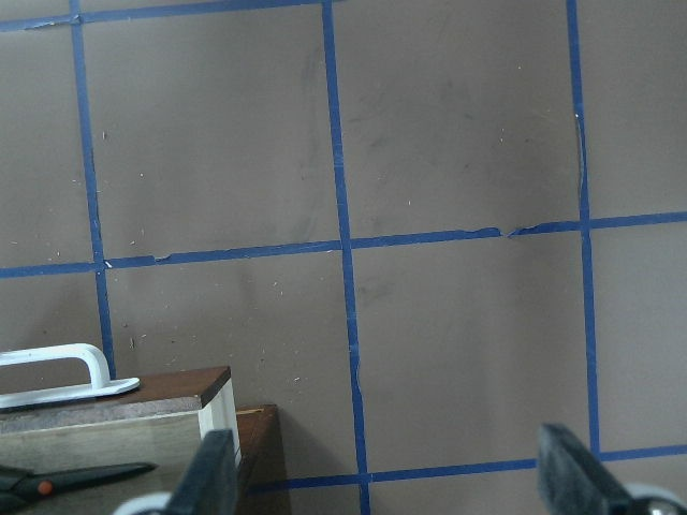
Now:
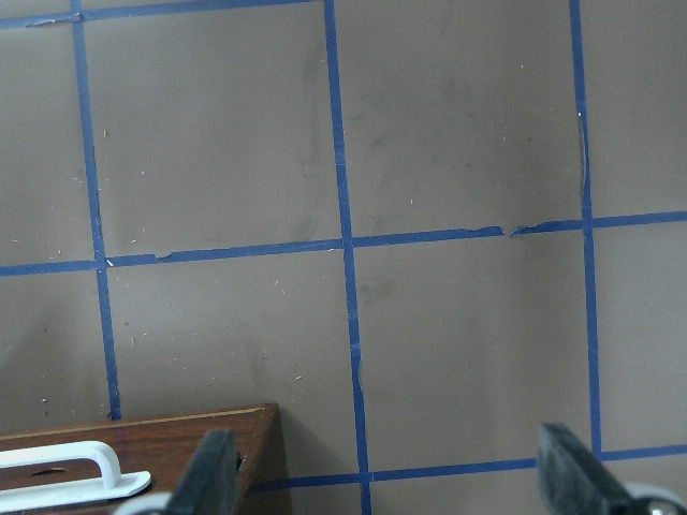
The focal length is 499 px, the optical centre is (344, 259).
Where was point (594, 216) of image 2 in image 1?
[591, 217]
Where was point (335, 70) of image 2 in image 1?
[333, 72]
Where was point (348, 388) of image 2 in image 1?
[347, 390]
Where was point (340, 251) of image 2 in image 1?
[339, 252]
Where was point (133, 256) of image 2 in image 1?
[132, 258]
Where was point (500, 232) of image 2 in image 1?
[498, 233]
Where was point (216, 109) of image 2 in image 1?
[214, 111]
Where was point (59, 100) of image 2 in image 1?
[58, 102]
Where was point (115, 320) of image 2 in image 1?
[114, 321]
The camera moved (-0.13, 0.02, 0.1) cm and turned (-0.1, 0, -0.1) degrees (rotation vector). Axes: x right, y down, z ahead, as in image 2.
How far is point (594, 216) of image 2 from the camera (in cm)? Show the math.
Same point in image 1: (591, 217)
Lens distortion: small
With the camera's turn undone = (591, 217) rotated by (0.1, 0, 0.1) degrees = (591, 217)
Shift in x = 591 - 594 = -3 px, too small to triangulate
Depth: about 49.3 cm
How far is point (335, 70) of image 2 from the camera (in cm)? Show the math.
Same point in image 1: (333, 72)
Lens distortion: small
With the camera's turn undone = (333, 72) rotated by (0.1, 0, 0.1) degrees = (333, 71)
Shift in x = 333 - 335 = -2 px, too small to triangulate
Depth: about 48.2 cm
